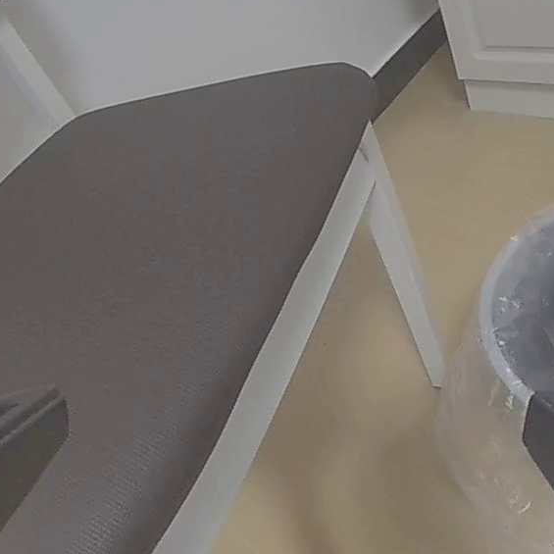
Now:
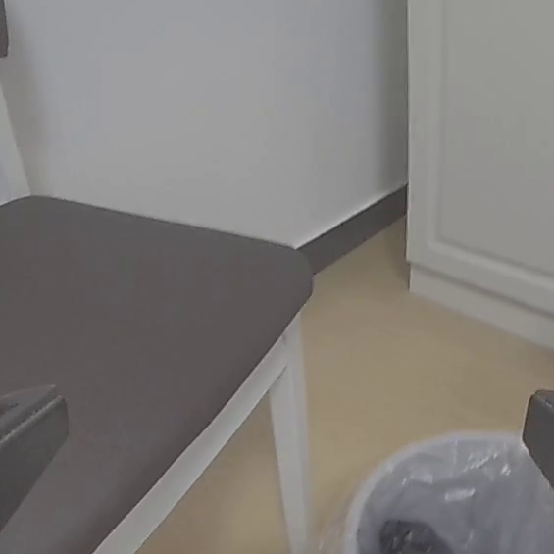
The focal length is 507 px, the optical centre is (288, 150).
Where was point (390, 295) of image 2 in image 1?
[453, 118]
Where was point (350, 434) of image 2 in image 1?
[453, 256]
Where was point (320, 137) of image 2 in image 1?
out of view
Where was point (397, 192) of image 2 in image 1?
[432, 19]
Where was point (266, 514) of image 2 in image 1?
[395, 351]
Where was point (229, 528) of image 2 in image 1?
[365, 375]
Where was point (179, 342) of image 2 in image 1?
[264, 173]
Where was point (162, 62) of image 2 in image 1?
out of view
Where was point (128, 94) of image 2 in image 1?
out of view
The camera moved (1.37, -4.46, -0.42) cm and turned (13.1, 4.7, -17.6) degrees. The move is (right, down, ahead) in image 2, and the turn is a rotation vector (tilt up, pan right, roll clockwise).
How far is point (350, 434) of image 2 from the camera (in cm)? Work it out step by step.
Same point in image 1: (453, 256)
Lens distortion: too large to triangulate
Depth ≈ 70.6 cm
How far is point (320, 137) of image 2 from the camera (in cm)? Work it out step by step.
Same point in image 1: out of view, so can't triangulate
Depth ≈ 107.4 cm
